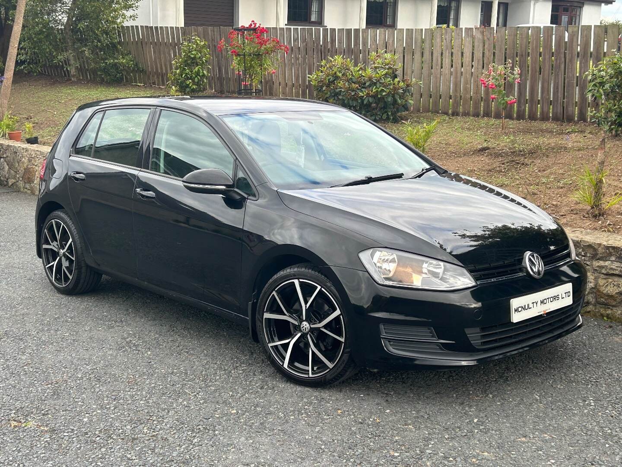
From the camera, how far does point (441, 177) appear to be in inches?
196

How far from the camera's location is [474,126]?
11820 millimetres

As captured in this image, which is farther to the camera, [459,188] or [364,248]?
[459,188]

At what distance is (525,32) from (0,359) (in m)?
10.6

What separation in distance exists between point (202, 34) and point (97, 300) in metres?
13.6

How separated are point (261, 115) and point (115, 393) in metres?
2.07

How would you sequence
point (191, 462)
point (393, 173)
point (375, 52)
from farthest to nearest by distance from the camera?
point (375, 52), point (393, 173), point (191, 462)

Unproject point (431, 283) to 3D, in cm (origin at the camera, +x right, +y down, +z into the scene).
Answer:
(62, 25, 364)

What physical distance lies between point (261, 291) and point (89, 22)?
701 inches

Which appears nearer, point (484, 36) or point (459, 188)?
point (459, 188)

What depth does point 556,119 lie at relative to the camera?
11930mm

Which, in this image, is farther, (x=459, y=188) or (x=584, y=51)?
(x=584, y=51)

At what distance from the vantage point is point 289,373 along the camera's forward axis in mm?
4086

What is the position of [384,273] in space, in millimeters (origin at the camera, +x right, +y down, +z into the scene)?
(383, 208, 3688)

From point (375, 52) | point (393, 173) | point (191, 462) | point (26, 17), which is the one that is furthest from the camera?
point (26, 17)

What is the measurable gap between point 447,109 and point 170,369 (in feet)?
33.2

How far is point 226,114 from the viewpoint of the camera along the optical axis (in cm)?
476

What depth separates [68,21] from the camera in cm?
2002

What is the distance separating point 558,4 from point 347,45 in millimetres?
22823

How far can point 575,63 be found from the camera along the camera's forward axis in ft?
38.3

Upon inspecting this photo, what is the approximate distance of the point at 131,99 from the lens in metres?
5.52

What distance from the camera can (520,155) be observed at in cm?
921

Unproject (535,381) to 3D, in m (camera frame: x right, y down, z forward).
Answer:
(1.31, 0.86, 4.12)
